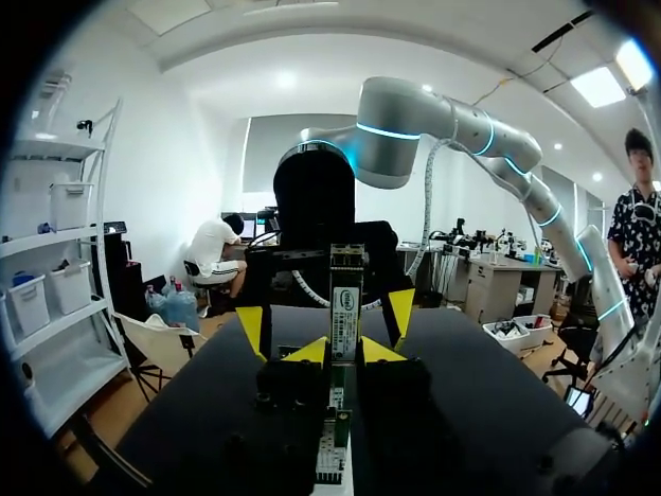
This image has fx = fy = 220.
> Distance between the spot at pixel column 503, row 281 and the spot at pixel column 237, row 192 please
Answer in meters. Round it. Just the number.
3.4
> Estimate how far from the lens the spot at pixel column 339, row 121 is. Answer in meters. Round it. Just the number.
2.8
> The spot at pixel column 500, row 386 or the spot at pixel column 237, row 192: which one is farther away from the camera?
spot at pixel column 237, row 192
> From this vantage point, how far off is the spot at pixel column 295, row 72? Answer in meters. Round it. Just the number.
1.9
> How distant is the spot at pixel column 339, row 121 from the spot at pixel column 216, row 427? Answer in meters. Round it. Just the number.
3.3
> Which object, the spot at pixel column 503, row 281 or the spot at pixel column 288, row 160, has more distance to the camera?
spot at pixel column 503, row 281
